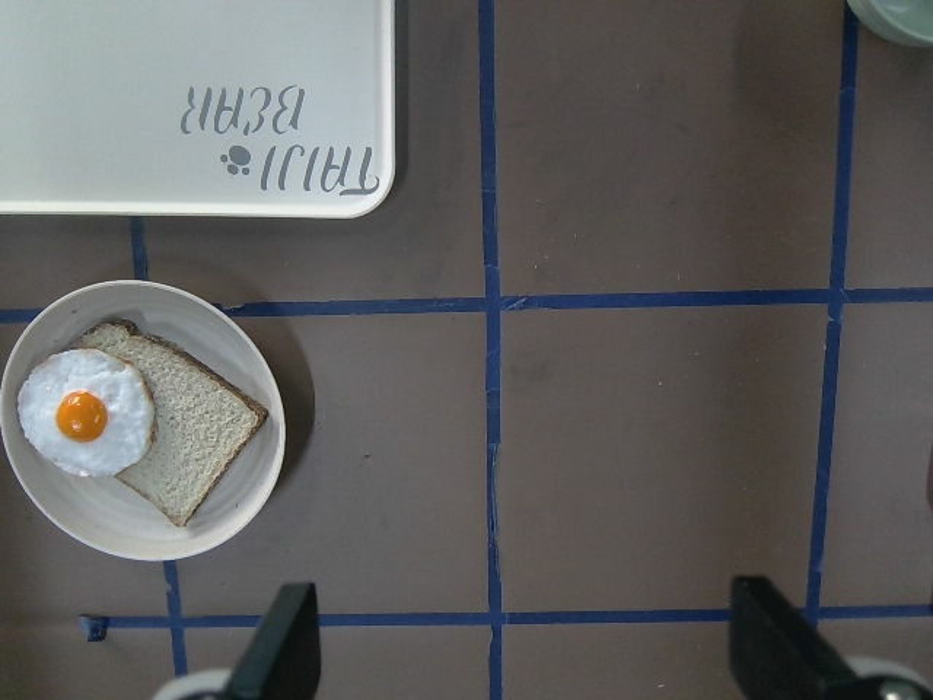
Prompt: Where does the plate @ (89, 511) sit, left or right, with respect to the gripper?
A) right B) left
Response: B

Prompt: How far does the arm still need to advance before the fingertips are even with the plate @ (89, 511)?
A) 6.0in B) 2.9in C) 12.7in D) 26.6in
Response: C

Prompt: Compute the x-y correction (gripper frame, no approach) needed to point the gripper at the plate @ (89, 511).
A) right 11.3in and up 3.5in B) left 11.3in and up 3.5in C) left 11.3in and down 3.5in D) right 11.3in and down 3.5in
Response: C

